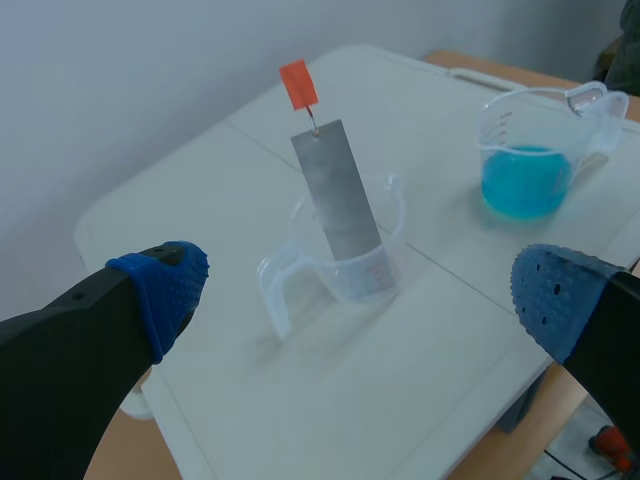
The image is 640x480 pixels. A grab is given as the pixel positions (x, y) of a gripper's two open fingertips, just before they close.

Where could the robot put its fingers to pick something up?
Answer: [[315, 311], [334, 251]]

